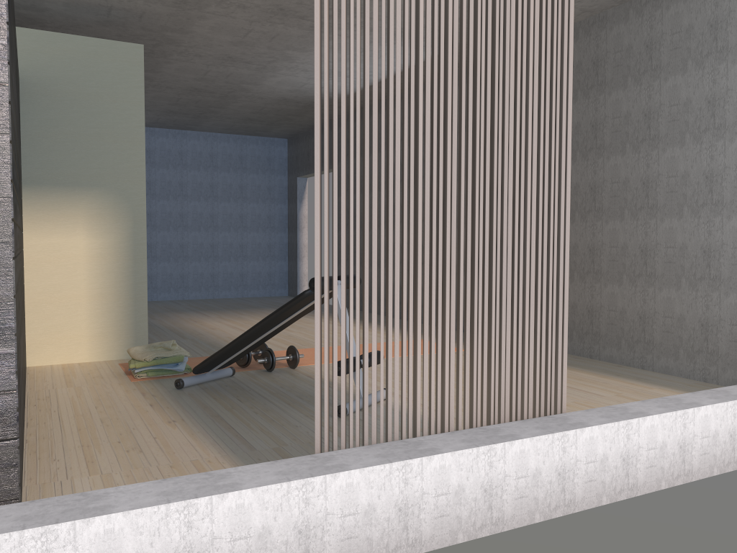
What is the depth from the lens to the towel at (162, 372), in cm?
461.3
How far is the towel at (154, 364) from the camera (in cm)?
458.8
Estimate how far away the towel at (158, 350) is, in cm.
459.0
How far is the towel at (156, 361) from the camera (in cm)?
456.7
